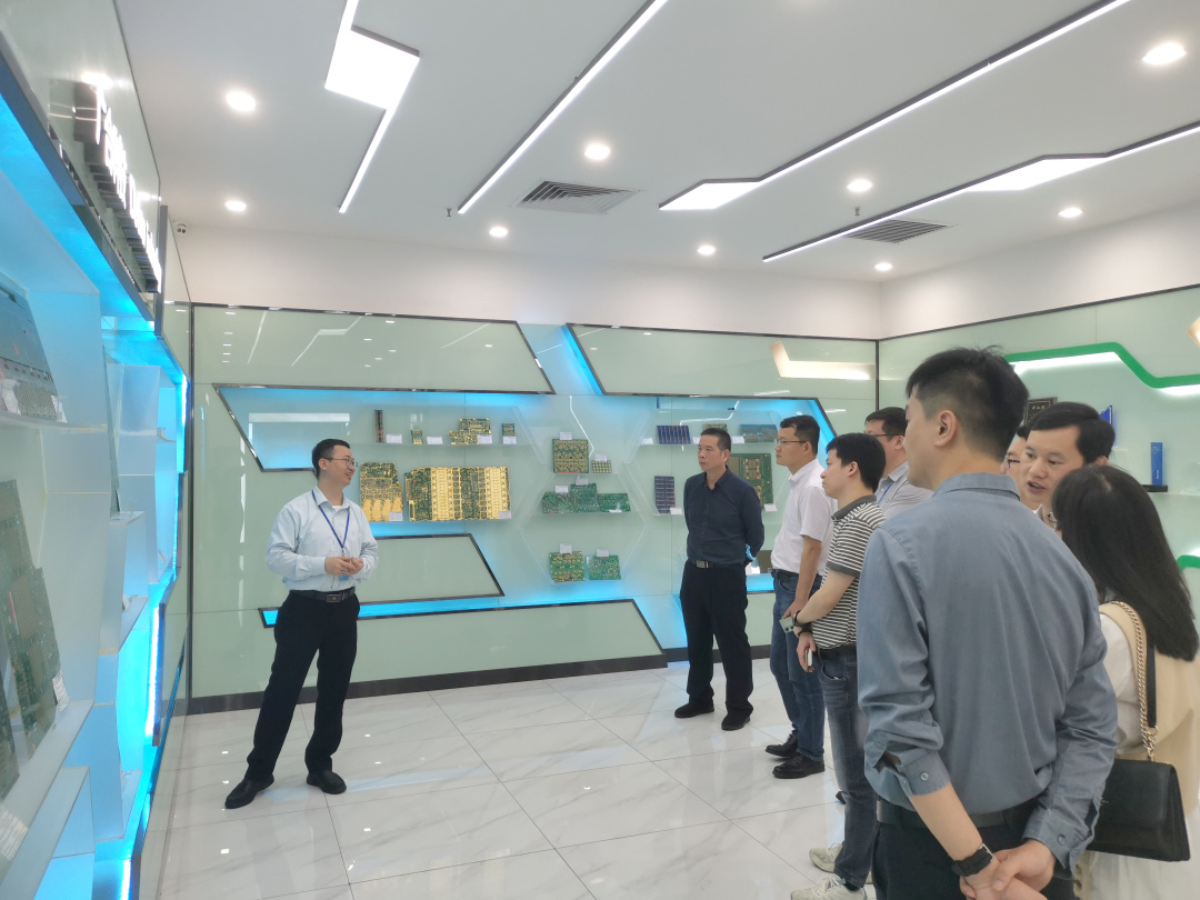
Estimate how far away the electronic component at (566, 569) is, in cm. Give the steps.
Edges: (549, 567), (584, 567)
True size ≈ 24.8 cm
Size in pixels = 584 - 549 = 35 px
Focal length ≈ 940 px
Distance = focal length · true size / size in pixels = 940 · 24.8 / 35 = 666.1 cm
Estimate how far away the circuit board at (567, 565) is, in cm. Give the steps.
Edges: (549, 567), (584, 567)
True size ≈ 24.7 cm
Size in pixels = 584 - 549 = 35 px
Distance = focal length · true size / size in pixels = 940 · 24.7 / 35 = 663.4 cm
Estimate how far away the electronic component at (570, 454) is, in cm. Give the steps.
Edges: (552, 456), (589, 456)
True size ≈ 26.1 cm
Size in pixels = 589 - 552 = 37 px
Distance = focal length · true size / size in pixels = 940 · 26.1 / 37 = 663.1 cm
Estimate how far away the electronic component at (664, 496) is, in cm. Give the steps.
Edges: (664, 475), (666, 513)
True size ≈ 28.2 cm
Size in pixels = √((666 - 664)² + (513 - 475)²) = 38 px
Distance = focal length · true size / size in pixels = 940 · 28.2 / 38 = 697.6 cm
